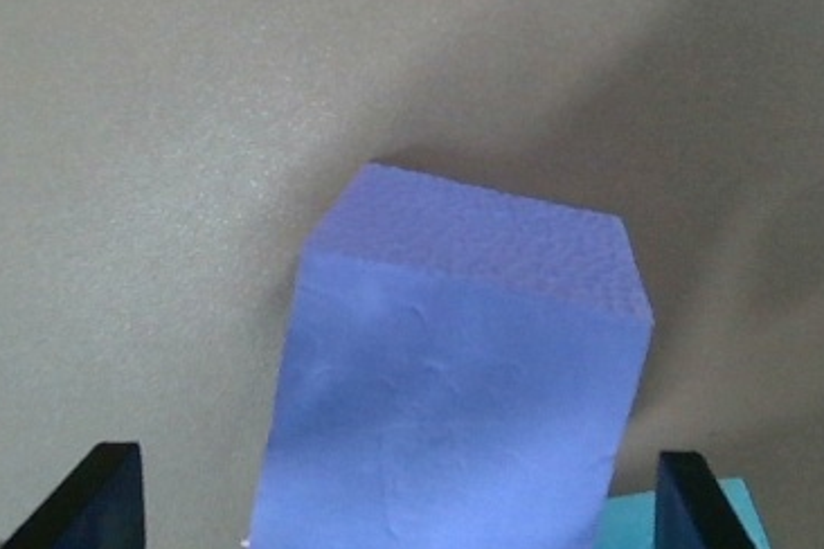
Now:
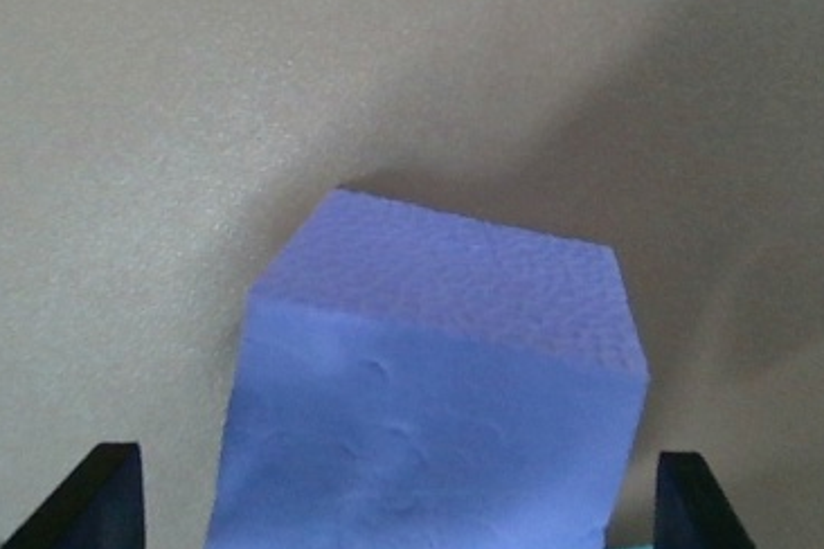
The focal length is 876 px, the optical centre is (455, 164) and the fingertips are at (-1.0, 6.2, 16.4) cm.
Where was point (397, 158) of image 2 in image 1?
[425, 135]
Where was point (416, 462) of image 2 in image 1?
[449, 396]
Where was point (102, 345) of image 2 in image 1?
[154, 305]
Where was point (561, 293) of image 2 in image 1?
[576, 253]
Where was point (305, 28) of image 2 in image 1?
[342, 15]
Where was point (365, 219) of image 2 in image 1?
[399, 188]
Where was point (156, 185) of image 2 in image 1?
[205, 159]
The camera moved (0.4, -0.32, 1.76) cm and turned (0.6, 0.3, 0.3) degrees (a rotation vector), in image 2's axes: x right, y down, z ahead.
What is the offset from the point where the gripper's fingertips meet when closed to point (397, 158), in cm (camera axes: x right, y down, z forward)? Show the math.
In image 1: (425, 135)
Lens distortion: small
With the camera's turn undone = (425, 135) rotated by (-0.6, -0.3, -0.3) degrees = (420, 144)
Shift in x = 420 - 397 = 23 px
Pixels from centre = 420 - 455 = -35 px
Depth = (focal length * move right - pixels from centre * move ahead) / shift = (876 * 0.4 - (-35) * 1.76) / 23 = (350.4 - (-61.6)) / 23 = 412 / 23 = 17.9 cm
Right of the camera = (x - centre x) * depth / focal length = (397 - 455) * 17.9 / 876 = -1.2 cm
Down from the camera = (y - centre y) * depth / focal length = (158 - 164) * 17.9 / 876 = -0.1 cm
Offset = (right, down, depth) - fingertips = (-1.2, -0.1, 17.9) - (-1.0, 6.2, 16.4) = (-0.2, -6.3, 1.5) cm
If I closed now, would that point be between the fingertips? no
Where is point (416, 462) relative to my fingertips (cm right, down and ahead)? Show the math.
In image 1: (449, 396)
Lens distortion: small
With the camera's turn undone = (449, 396) rotated by (-0.6, -0.3, -0.3) degrees = (446, 406)
Shift in y = 406 - 462 = -56 px
Pixels from centre = 406 - 164 = 242 px
Depth = (focal length * move down - pixels from centre * move ahead) / shift = (876 * (-0.32) - 242 * 1.76) / (-56) = (-280.32 - 425.92) / (-56) = -706.24 / (-56) = 12.6 cm
Right of the camera = (x - centre x) * depth / focal length = (416 - 455) * 12.6 / 876 = -0.6 cm
Down from the camera = (y - centre y) * depth / focal length = (462 - 164) * 12.6 / 876 = 4.3 cm
Offset = (right, down, depth) - fingertips = (-0.6, 4.3, 12.6) - (-1.0, 6.2, 16.4) = (0.4, -1.9, -3.8) cm
If I closed now, would that point be between the fingertips? no
